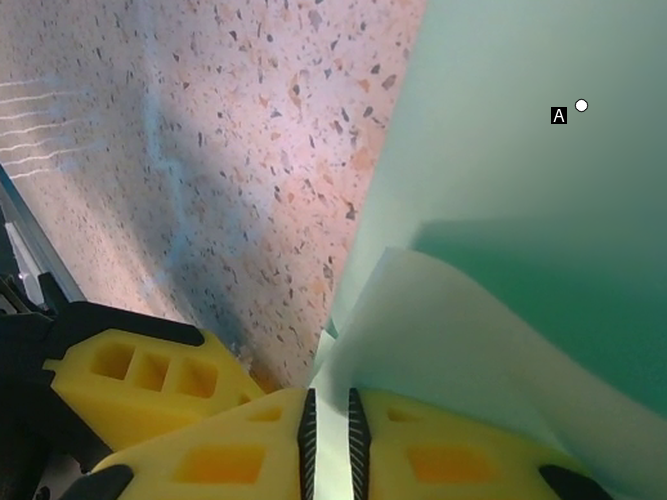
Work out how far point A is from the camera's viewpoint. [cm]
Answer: Maybe 5.7 centimetres.
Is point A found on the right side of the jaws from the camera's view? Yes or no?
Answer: Yes.
